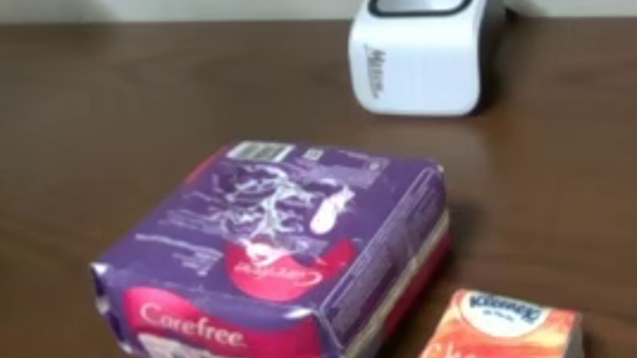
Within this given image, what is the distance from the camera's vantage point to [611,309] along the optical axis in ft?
1.085

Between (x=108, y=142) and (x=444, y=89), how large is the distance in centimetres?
25.2

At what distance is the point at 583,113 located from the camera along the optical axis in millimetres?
470

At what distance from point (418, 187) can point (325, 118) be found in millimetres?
199

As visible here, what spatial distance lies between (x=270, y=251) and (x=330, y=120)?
21.9 cm

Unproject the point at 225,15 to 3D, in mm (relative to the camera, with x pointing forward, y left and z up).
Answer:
(756, 89, 160)

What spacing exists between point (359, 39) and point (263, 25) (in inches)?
9.71

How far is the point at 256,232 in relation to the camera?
0.339 m

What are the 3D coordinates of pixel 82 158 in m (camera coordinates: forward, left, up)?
(0.565, 0.166, 0.015)

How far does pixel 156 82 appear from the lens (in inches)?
25.75

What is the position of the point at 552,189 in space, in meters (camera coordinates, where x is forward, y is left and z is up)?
(0.411, -0.127, -0.006)

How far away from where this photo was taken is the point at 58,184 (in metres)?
0.537

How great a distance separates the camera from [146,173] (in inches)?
20.64

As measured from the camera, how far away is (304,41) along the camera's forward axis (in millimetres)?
665

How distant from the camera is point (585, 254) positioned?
14.31 inches

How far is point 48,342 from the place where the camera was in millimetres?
399
